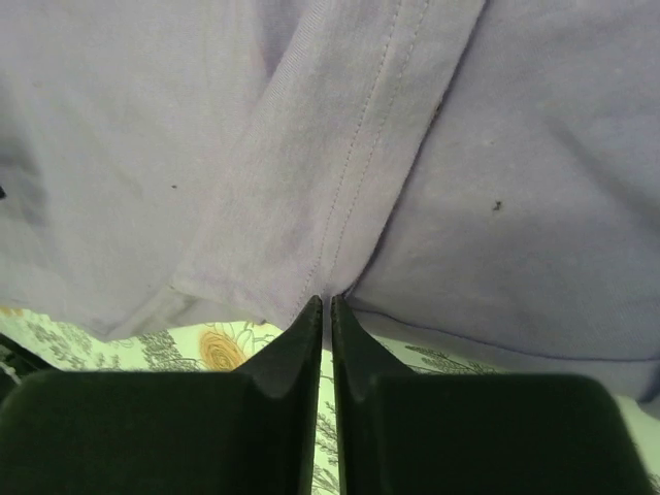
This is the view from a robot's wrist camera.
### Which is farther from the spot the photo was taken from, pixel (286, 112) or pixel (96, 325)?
Pixel (96, 325)

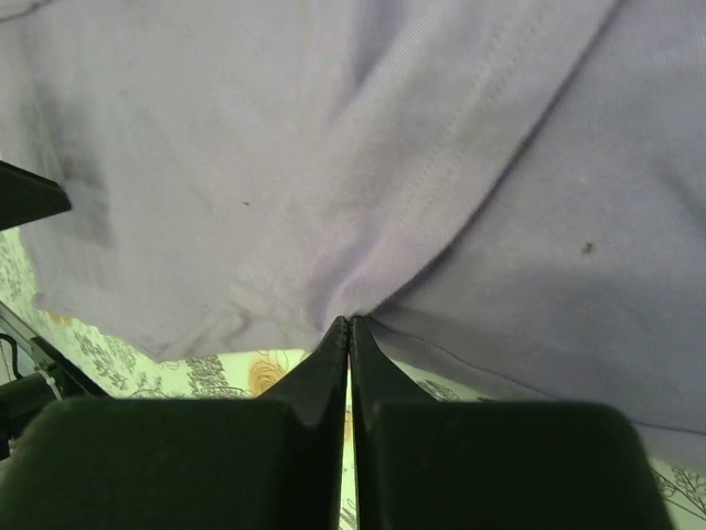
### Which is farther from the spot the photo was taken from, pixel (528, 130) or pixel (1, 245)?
Pixel (1, 245)

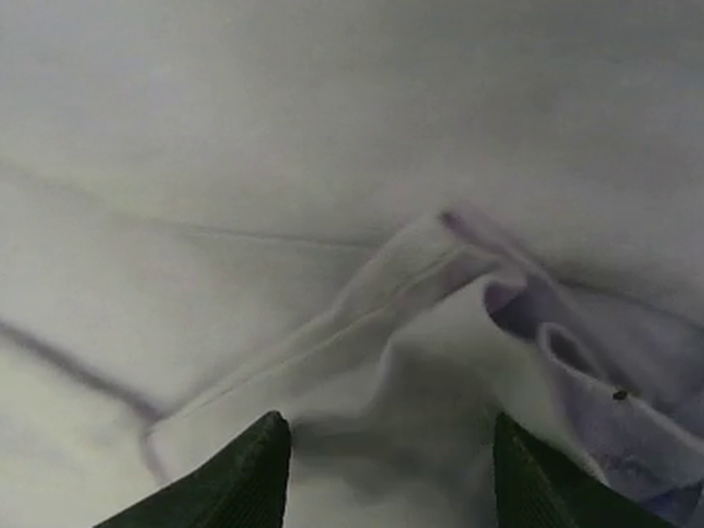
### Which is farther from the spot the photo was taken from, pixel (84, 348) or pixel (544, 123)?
Pixel (84, 348)

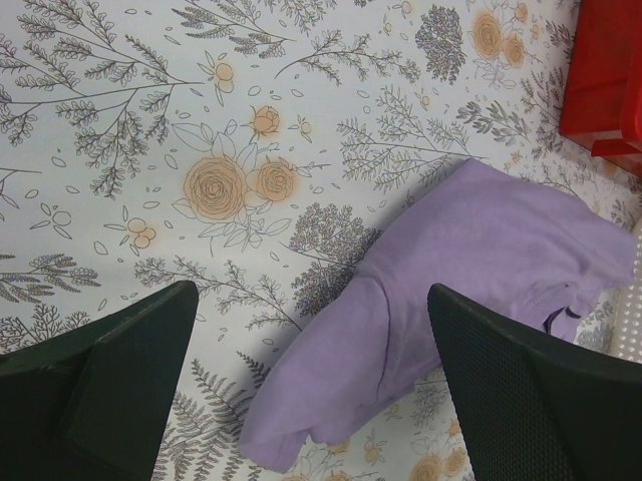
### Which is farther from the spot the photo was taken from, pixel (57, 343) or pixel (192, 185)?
Pixel (192, 185)

